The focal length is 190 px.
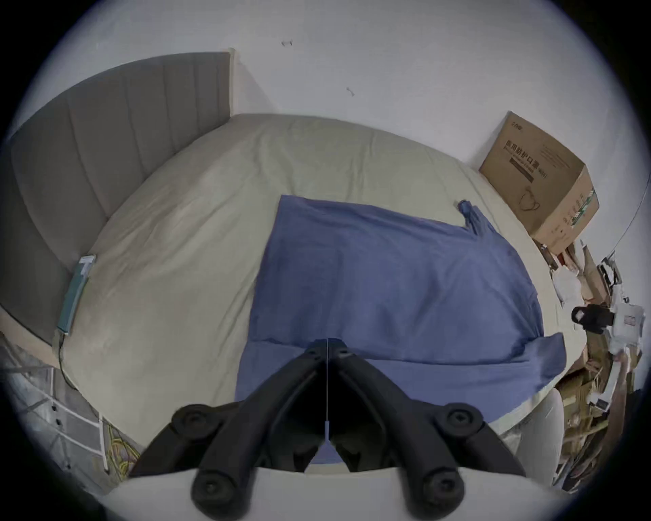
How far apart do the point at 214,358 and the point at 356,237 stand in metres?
0.260

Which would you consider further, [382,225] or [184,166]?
[184,166]

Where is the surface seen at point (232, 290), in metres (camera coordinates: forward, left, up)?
(0.220, 0.116, -0.037)

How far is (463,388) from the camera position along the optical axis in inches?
6.83

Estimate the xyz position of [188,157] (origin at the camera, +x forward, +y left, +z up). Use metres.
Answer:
(0.411, 0.398, 0.299)

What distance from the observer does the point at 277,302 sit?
22.1 centimetres

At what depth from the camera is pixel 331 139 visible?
56.8 centimetres

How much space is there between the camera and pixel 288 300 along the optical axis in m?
0.224

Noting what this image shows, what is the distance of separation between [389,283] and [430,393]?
0.158 meters

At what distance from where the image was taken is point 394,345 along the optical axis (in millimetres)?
207

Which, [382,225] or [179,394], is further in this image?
[382,225]

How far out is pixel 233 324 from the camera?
0.645 feet

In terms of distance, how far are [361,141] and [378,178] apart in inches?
11.29

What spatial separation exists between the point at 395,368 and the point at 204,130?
905 mm

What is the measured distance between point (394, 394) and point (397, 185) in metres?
0.481

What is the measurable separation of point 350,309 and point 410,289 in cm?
10.1

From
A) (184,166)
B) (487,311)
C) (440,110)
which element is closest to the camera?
(487,311)

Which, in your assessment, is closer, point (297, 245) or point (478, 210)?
point (297, 245)

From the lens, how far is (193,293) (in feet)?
0.682

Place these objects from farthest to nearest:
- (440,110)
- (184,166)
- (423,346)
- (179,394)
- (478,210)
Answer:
(440,110)
(478,210)
(184,166)
(423,346)
(179,394)

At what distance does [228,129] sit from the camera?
573 millimetres

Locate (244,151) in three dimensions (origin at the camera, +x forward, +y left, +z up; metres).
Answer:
(0.442, 0.221, 0.300)

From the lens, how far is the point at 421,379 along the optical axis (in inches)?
7.15
